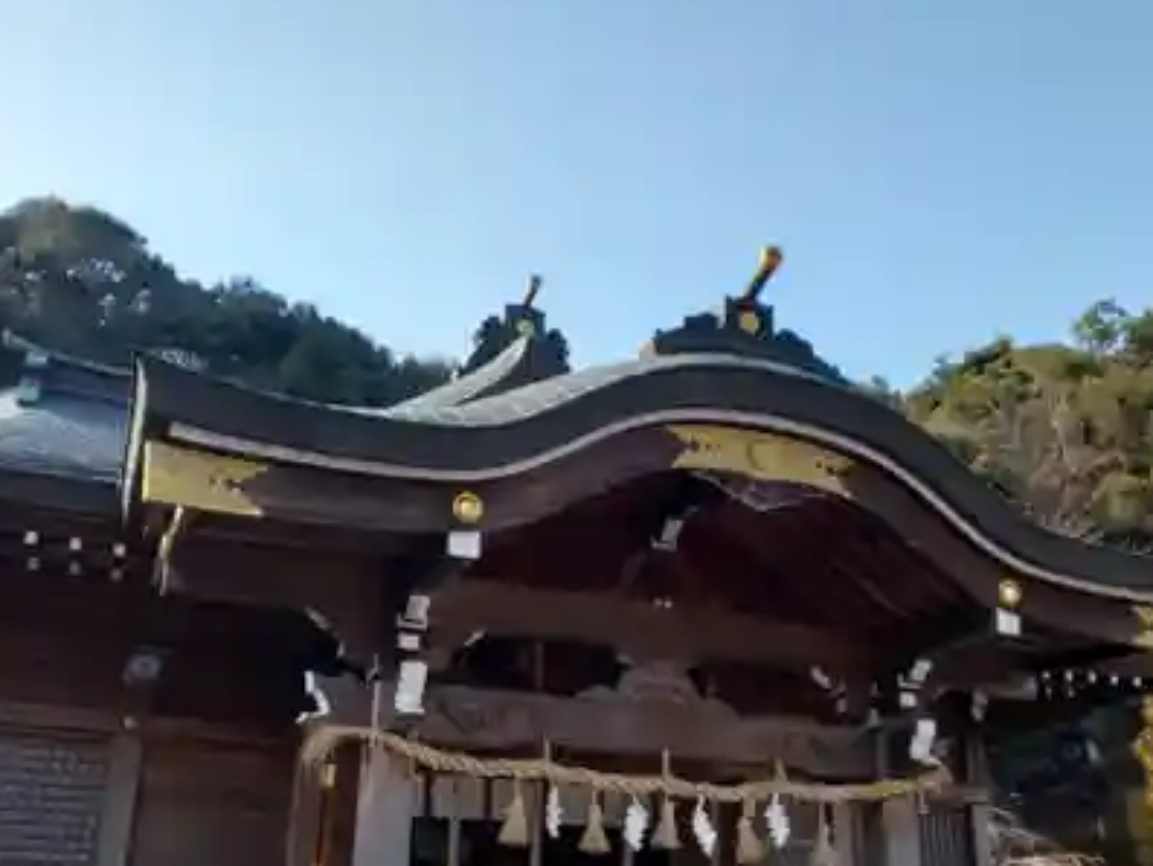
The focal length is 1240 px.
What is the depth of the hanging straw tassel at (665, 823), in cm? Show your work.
Edge pixels: (670, 798), (656, 849)
Real size ≈ 27.9 cm
Apparent size = √((670 - 656)² + (849 - 798)²) = 53 px
Depth = focal length × real size / apparent size = 1240 × 27.9 / 53 = 652.8 cm
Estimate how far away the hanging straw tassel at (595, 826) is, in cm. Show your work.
Edge pixels: (592, 792), (607, 853)
Real size ≈ 32.6 cm
Apparent size = √((607 - 592)² + (853 - 792)²) = 63 px
Depth = focal length × real size / apparent size = 1240 × 32.6 / 63 = 641.7 cm
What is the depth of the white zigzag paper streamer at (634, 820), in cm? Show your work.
Edge pixels: (640, 800), (630, 848)
Real size ≈ 25.1 cm
Apparent size = √((640 - 630)² + (848 - 800)²) = 49 px
Depth = focal length × real size / apparent size = 1240 × 25.1 / 49 = 635.2 cm
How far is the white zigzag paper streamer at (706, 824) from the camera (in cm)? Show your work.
Edge pixels: (695, 804), (713, 857)
Real size ≈ 28.5 cm
Apparent size = √((713 - 695)² + (857 - 804)²) = 56 px
Depth = focal length × real size / apparent size = 1240 × 28.5 / 56 = 631.1 cm
